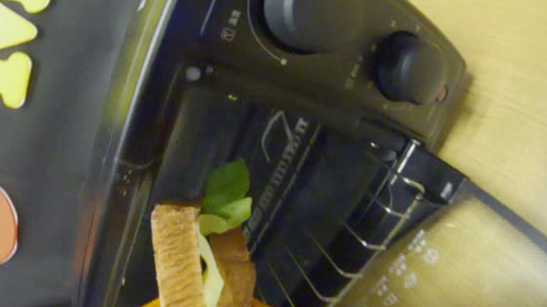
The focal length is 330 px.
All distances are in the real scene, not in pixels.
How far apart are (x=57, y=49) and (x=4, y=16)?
0.148 metres

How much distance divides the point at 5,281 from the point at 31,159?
38.6 cm

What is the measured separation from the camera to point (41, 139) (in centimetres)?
50.7

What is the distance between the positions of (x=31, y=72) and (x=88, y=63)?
0.379 feet

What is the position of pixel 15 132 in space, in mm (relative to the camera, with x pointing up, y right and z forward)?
(54, -479, 483)

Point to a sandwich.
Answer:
(201,288)

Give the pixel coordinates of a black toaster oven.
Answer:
[254,104]

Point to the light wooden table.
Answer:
(541,83)

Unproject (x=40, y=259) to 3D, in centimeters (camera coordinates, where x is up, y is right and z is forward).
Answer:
(-27.2, -50.6, 56.1)

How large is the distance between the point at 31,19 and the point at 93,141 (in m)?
0.305

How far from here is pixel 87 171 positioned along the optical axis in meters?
0.561

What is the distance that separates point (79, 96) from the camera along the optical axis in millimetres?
515

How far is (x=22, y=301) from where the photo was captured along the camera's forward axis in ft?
1.828

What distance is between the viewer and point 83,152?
54.7 cm

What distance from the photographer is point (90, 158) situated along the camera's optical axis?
55.5cm

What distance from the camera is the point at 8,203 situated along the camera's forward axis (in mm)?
507

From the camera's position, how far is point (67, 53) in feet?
1.580
